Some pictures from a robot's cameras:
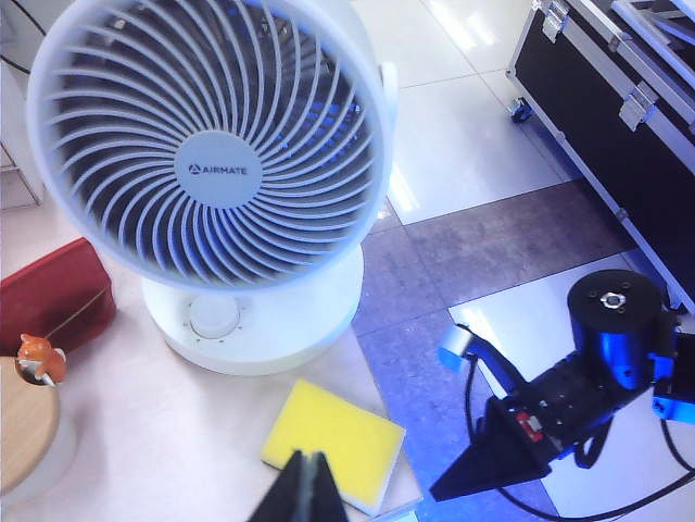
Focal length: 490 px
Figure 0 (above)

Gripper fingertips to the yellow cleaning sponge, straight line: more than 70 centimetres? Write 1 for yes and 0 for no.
0

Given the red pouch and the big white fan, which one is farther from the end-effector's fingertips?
the red pouch

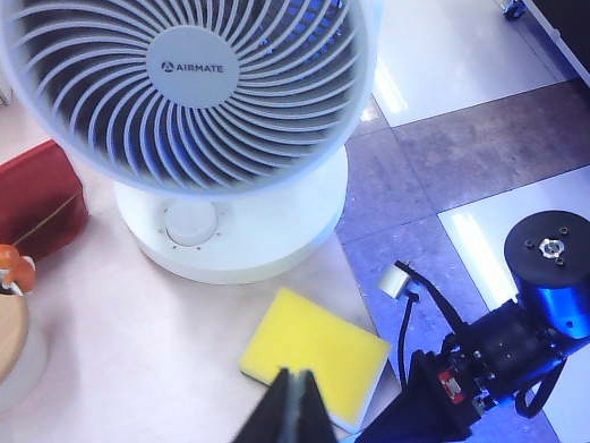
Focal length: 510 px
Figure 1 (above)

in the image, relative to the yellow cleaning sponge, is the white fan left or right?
left

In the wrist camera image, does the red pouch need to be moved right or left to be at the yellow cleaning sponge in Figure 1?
right

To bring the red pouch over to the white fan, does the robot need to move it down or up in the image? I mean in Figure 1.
up

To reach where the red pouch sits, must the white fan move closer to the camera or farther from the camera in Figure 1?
farther

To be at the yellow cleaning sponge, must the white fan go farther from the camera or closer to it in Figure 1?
farther

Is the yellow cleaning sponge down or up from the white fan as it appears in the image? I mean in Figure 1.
down

